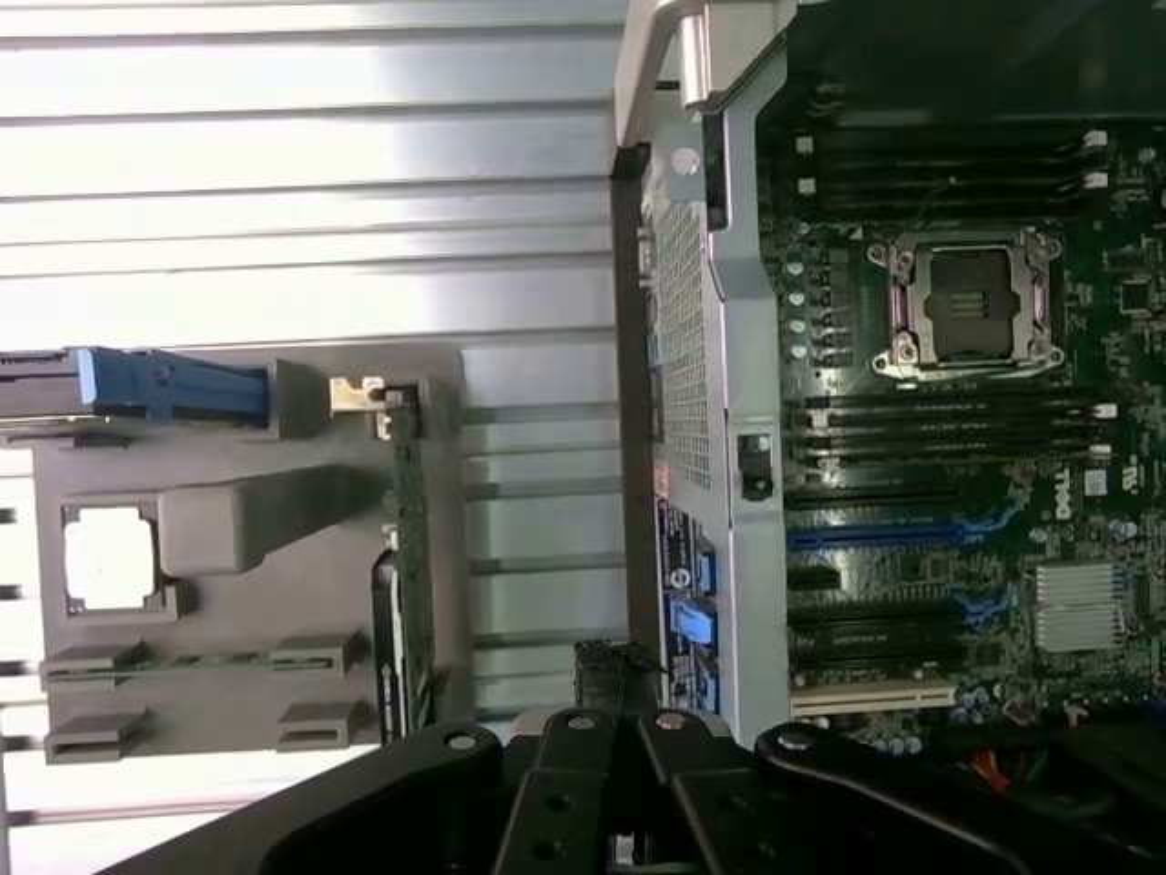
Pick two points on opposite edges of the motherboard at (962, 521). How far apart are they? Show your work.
Physical size: about 31.2 cm
Edge pixels: (962, 130), (962, 748)
Apparent size = 748 - 130 = 618 px
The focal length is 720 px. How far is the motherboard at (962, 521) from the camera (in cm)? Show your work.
Depth = focal length * physical size / apparent size = 720 * 31.2 / 618 = 36.3 cm
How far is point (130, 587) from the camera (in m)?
0.35
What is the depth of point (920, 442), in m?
0.36
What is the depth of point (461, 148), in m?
0.37
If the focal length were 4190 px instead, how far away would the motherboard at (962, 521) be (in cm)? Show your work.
Depth = focal length * physical size / apparent size = 4190 * 31.2 / 618 = 211.5 cm
